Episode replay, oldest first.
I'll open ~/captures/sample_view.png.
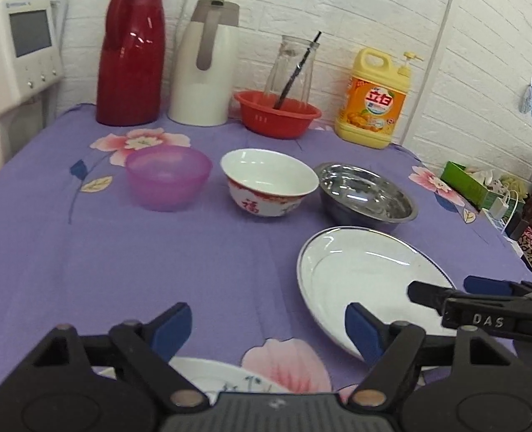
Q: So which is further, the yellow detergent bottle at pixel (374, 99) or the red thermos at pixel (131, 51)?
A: The yellow detergent bottle.
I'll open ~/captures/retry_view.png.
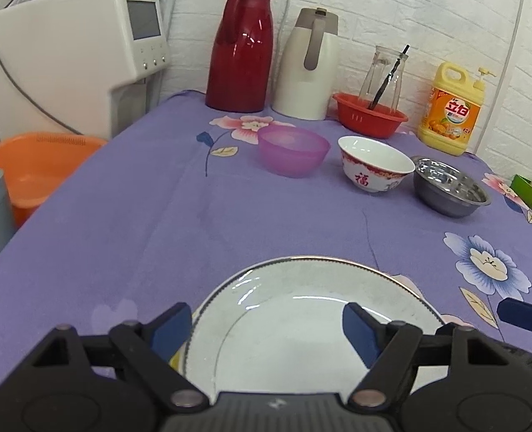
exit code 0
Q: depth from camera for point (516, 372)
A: 52 millimetres.
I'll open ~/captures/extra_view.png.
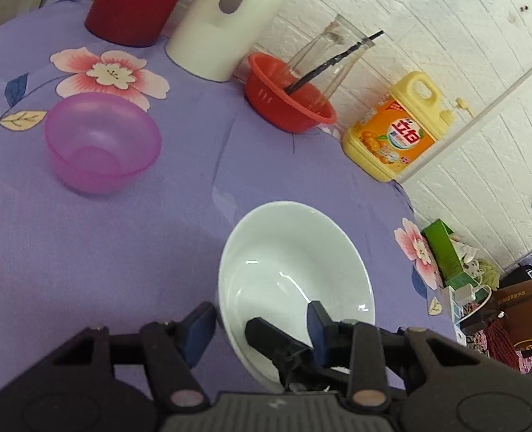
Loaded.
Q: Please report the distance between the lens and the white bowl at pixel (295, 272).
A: 205 millimetres.
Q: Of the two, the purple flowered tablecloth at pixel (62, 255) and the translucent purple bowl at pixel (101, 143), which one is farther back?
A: The translucent purple bowl.
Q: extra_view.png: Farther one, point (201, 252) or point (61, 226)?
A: Point (201, 252).
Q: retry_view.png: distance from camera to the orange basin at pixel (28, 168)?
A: 595 millimetres.
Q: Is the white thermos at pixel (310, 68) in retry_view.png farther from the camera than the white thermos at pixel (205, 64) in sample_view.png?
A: Yes.
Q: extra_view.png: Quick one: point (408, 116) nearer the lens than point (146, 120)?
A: No.
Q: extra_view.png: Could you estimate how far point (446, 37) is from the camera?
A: 495 millimetres.
